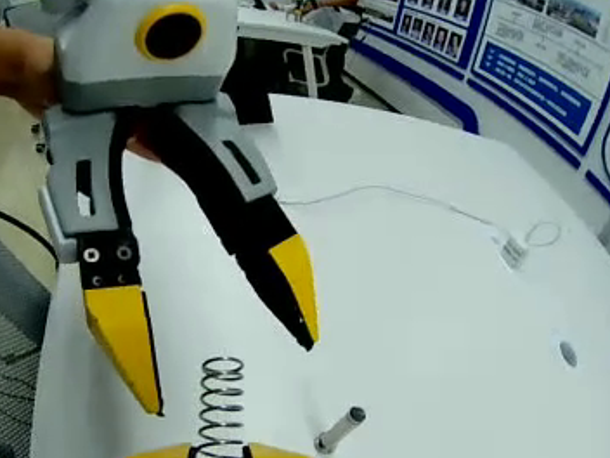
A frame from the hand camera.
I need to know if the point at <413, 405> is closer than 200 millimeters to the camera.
no
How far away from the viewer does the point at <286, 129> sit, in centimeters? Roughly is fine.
63 centimeters
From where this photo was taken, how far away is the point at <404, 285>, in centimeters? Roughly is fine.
39 centimeters
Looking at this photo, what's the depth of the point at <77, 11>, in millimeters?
105 millimeters
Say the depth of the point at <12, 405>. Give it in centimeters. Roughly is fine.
19 centimeters
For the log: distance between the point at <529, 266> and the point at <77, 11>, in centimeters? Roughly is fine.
63 centimeters
